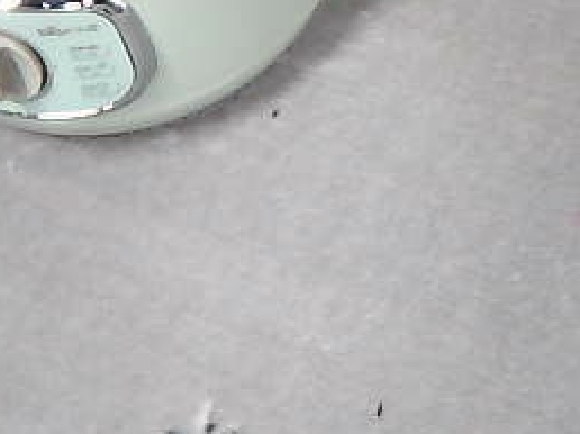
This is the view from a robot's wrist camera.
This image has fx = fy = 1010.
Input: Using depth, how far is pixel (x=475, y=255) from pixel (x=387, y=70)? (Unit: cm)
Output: 11.3 centimetres
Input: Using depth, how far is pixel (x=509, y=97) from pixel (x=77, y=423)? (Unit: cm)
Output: 25.9 centimetres
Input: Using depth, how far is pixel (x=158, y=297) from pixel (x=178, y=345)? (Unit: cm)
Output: 2.6 centimetres
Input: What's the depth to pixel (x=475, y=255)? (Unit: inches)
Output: 18.4 inches
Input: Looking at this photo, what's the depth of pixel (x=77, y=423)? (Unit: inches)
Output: 17.2 inches
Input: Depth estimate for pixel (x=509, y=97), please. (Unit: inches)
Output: 20.0 inches
